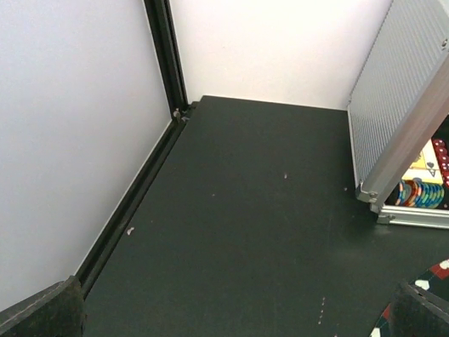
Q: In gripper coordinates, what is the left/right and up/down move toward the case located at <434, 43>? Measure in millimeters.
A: Right by 166 millimeters; up by 59 millimeters.
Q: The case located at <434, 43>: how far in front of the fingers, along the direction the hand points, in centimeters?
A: About 23.9 centimeters.
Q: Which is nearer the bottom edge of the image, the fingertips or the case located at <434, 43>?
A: The fingertips.
